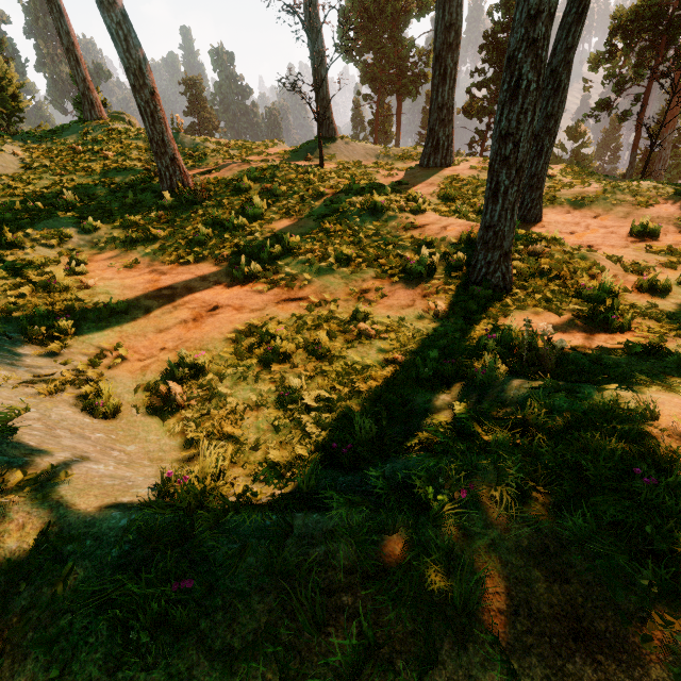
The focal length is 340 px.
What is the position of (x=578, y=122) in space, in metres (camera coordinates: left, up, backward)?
(-35.42, 32.41, -50.72)

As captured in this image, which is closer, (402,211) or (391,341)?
(391,341)

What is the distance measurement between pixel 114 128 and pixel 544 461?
2265 cm

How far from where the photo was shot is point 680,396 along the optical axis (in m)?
3.32

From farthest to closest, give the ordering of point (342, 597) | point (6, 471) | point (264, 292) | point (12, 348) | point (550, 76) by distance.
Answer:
point (550, 76), point (264, 292), point (12, 348), point (6, 471), point (342, 597)

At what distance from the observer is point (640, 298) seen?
6336 millimetres

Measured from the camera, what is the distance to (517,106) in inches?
203

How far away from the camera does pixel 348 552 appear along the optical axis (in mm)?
1876

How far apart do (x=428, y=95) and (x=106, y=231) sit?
7055 centimetres

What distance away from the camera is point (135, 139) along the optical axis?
1688 cm

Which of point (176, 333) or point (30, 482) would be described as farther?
point (176, 333)

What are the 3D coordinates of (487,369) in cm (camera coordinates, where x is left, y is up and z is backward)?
(-176, -35, -407)

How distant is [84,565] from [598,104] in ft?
135

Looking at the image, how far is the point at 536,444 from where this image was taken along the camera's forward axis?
2613mm

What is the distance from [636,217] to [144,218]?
15.3m

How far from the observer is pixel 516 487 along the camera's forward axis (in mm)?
2383

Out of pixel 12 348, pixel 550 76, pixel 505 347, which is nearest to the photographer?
pixel 505 347

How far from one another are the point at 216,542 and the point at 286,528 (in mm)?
413

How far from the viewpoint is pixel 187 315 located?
22.1 feet

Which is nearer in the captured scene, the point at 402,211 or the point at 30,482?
the point at 30,482

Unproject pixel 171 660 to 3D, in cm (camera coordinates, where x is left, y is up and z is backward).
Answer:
(75, -142, -151)

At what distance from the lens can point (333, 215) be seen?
10.0m

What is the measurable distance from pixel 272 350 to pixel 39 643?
4.10 metres
